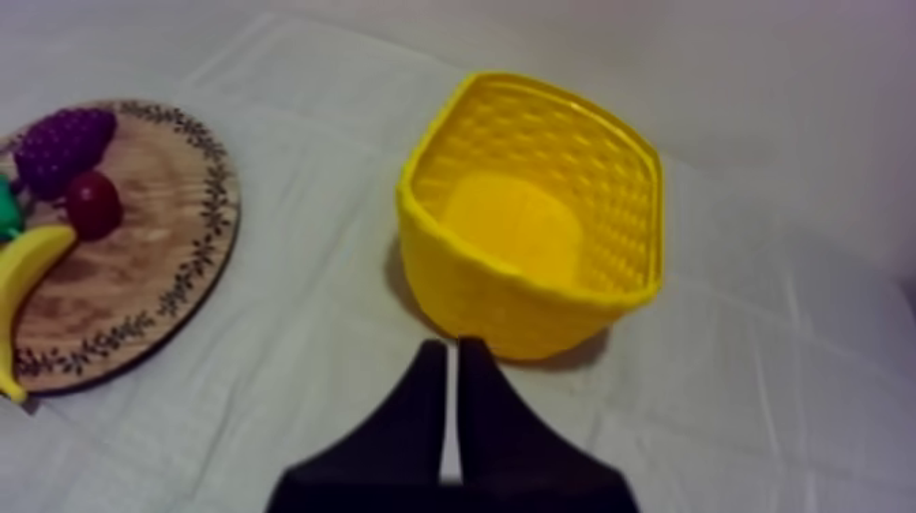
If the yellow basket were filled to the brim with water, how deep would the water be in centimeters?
10.5
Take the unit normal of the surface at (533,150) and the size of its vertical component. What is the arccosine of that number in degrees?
82
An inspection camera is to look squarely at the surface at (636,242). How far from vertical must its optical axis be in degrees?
77
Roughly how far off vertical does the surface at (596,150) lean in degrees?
9
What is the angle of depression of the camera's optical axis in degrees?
50
